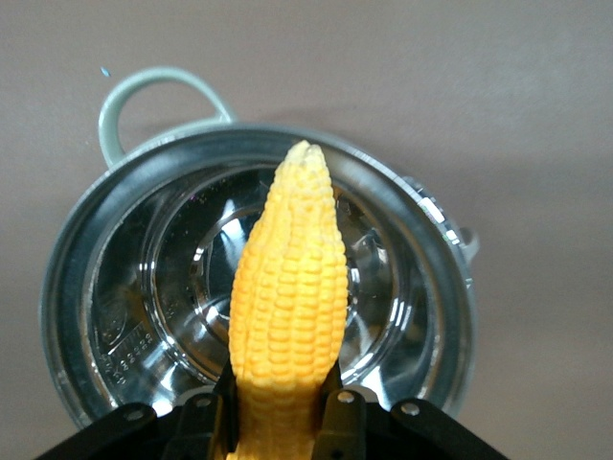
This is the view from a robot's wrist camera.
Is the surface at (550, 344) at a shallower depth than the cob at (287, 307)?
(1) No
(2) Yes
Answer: 1
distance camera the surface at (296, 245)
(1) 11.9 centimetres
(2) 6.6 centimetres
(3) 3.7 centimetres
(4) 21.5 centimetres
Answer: 1
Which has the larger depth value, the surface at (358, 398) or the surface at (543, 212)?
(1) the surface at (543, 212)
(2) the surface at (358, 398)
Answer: 1
